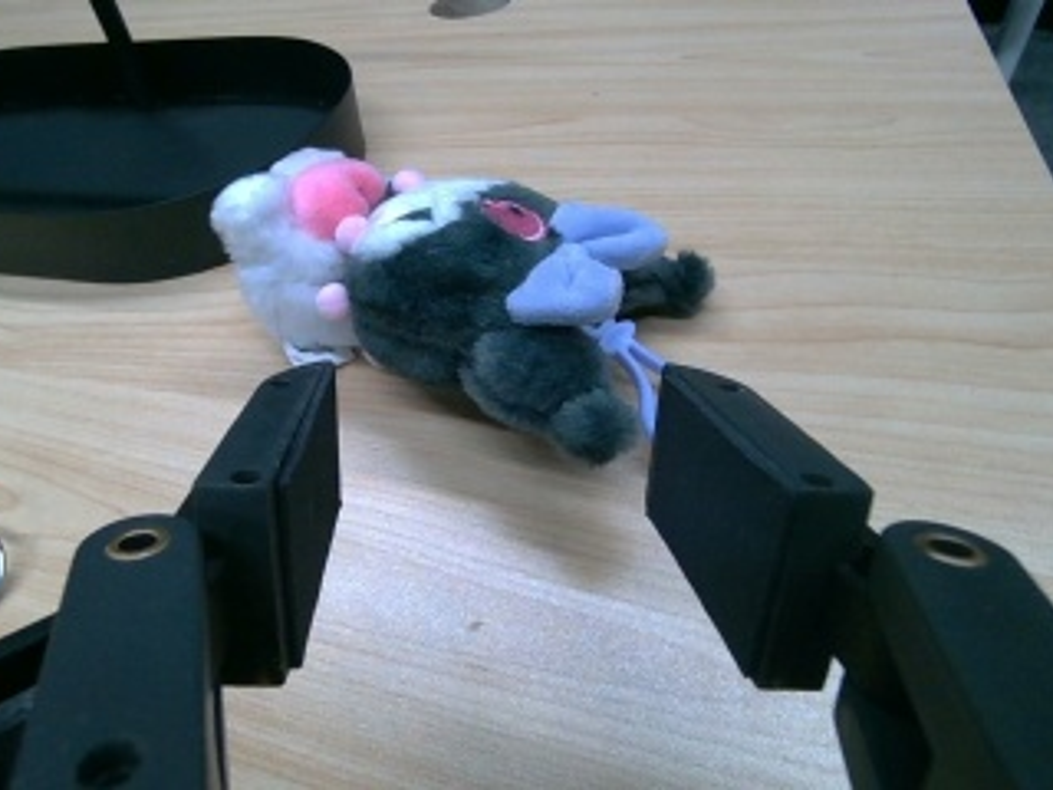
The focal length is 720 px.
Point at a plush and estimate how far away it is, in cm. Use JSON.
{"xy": [488, 284], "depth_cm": 15.6}
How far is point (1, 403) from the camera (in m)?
0.230
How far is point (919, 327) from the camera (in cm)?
19.4
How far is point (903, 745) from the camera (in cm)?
6.4
